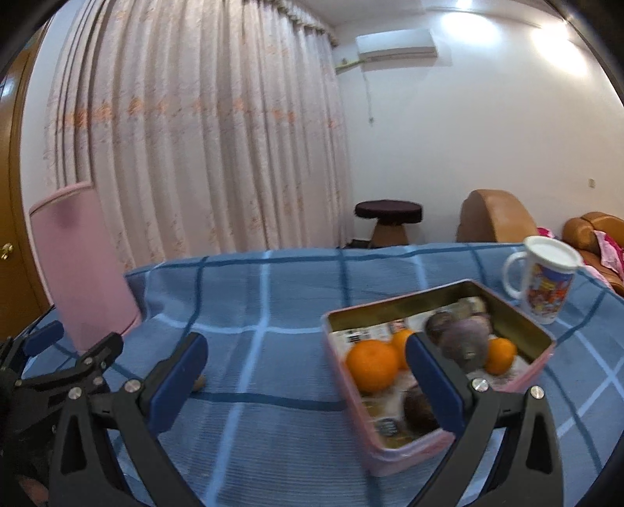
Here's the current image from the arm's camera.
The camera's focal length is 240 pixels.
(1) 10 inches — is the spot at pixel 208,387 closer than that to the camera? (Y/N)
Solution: Y
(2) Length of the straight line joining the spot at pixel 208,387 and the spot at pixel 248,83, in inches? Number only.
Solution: 64.2
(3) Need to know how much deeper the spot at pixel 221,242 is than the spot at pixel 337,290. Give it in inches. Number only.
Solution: 39.0
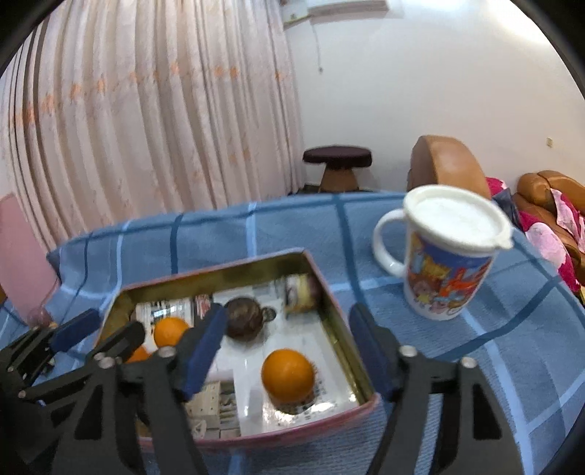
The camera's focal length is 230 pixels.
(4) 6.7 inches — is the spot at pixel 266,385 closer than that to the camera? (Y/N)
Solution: Y
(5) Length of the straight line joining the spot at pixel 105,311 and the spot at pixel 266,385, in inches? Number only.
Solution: 9.3
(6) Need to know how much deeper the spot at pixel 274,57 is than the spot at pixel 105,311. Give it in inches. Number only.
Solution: 53.1
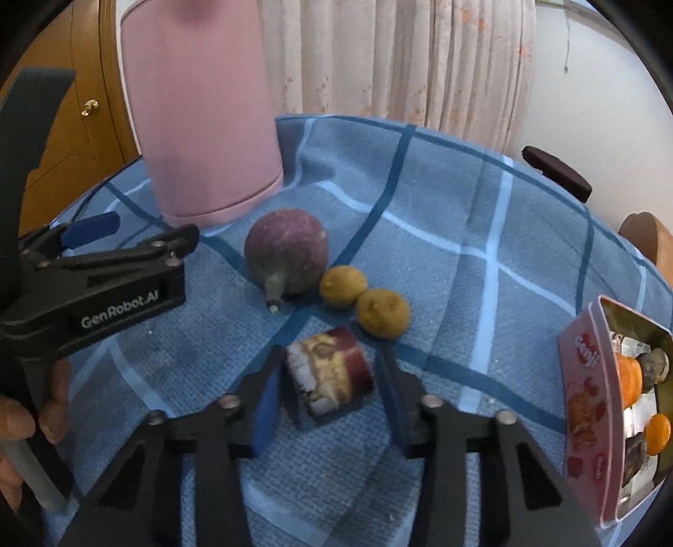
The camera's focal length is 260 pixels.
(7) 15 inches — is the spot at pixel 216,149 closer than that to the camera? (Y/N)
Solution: Y
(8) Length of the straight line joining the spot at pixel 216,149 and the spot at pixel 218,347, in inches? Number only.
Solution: 5.9
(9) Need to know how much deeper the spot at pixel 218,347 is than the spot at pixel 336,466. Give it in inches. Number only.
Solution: 1.4
